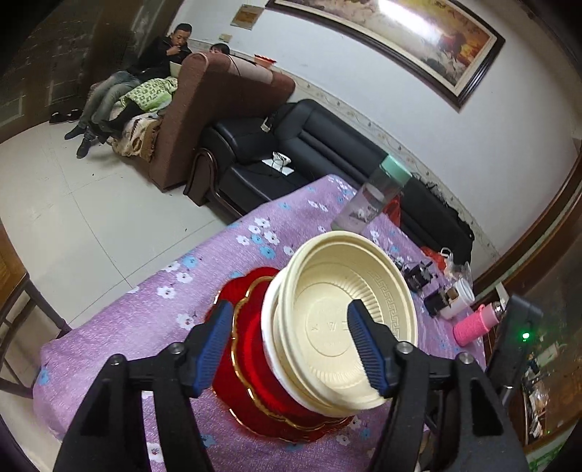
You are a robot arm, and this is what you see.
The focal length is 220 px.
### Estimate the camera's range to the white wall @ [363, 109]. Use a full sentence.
In this image, the depth of the white wall @ [363, 109] is roughly 145 centimetres.

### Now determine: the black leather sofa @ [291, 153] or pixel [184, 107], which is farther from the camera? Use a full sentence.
Between the black leather sofa @ [291, 153] and pixel [184, 107], the one lying at greater depth is the black leather sofa @ [291, 153].

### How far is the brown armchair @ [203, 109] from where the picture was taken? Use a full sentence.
The brown armchair @ [203, 109] has a depth from the camera of 100 centimetres.

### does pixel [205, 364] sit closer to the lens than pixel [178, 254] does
Yep

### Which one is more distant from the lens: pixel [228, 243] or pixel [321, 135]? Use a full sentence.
Of pixel [228, 243] and pixel [321, 135], the one with the larger depth is pixel [321, 135].

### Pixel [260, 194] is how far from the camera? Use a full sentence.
Measured from the camera, pixel [260, 194] is 114 centimetres away.

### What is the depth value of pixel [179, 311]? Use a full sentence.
The depth of pixel [179, 311] is 21 centimetres.

